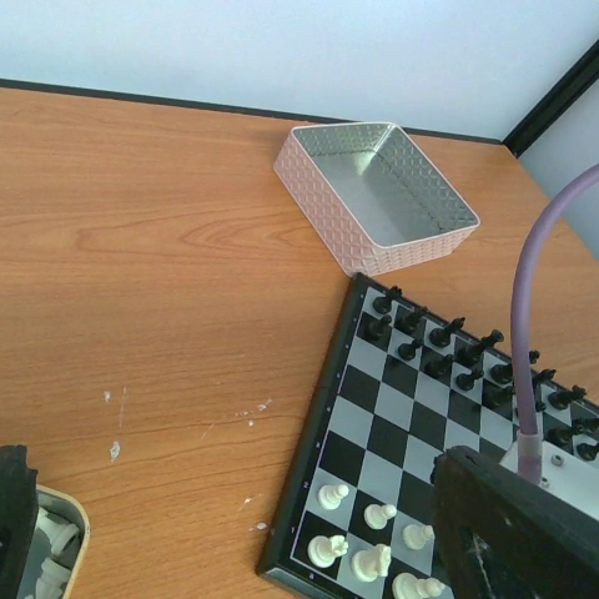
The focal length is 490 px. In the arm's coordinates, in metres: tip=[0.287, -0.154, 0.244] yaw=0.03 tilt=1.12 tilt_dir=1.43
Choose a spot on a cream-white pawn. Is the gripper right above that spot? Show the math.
Cream-white pawn: at (372, 562)
Spot straight below the gripper: below the picture
Error right in the picture ≈ 0.158 m
Error up in the picture ≈ 0.025 m
Picture right, in the arm's axes = (cos(yaw), sin(yaw)) = (cos(0.03), sin(0.03)) = (1.000, 0.030)
Picture up, in the arm's axes = (-sin(yaw), cos(yaw)) = (-0.030, 1.000)
Move = error right × picture right + error up × picture up = 0.158 × (1.000, 0.030) + 0.025 × (-0.030, 1.000) = (0.157, 0.030) m
Goal = tip + move = (0.287, -0.154) + (0.157, 0.030) = (0.444, -0.124) m
Distance to move = √(0.157² + 0.030²) = 0.160 m
Lined up (within 0.02 m)? 0.160 ≥ 0.02, so no
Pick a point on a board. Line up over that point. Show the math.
Board: at (379, 421)
Spot straight below the gripper: below the picture
Error right in the picture ≈ 0.193 m
Error up in the picture ≈ 0.128 m
Picture right, in the arm's axes = (cos(yaw), sin(yaw)) = (cos(0.03), sin(0.03)) = (1.000, 0.030)
Picture up, in the arm's axes = (-sin(yaw), cos(yaw)) = (-0.030, 1.000)
Move = error right × picture right + error up × picture up = 0.193 × (1.000, 0.030) + 0.128 × (-0.030, 1.000) = (0.189, 0.134) m
Goal = tip + move = (0.287, -0.154) + (0.189, 0.134) = (0.476, -0.020) m
Distance to move = √(0.189² + 0.134²) = 0.232 m
Lined up before the move (within 0.02 m)? 0.232 ≥ 0.02, so no
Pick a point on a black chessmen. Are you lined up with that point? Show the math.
Black chessmen: at (441, 336)
Spot straight below the gripper: below the picture
Error right in the picture ≈ 0.269 m
Error up in the picture ≈ 0.217 m
Picture right, in the arm's axes = (cos(yaw), sin(yaw)) = (cos(0.03), sin(0.03)) = (1.000, 0.030)
Picture up, in the arm's axes = (-sin(yaw), cos(yaw)) = (-0.030, 1.000)
Move = error right × picture right + error up × picture up = 0.269 × (1.000, 0.030) + 0.217 × (-0.030, 1.000) = (0.262, 0.225) m
Goal = tip + move = (0.287, -0.154) + (0.262, 0.225) = (0.549, 0.071) m
Distance to move = √(0.262² + 0.225²) = 0.345 m
Lined up (within 0.02 m)? 0.345 ≥ 0.02, so no
